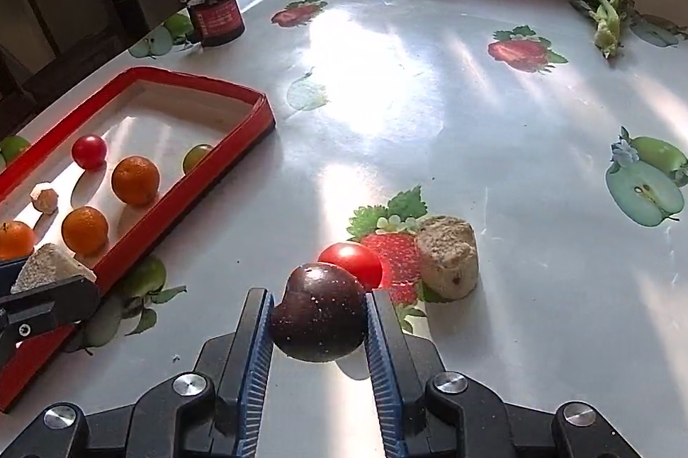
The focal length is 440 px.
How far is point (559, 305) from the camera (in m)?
0.194
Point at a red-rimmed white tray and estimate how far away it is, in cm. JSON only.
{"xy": [152, 112], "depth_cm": 39.9}
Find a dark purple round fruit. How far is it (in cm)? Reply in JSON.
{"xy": [317, 323], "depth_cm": 11.4}
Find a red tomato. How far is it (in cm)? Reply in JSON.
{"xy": [357, 256], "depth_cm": 21.3}
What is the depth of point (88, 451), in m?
0.058
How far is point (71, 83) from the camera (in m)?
1.436
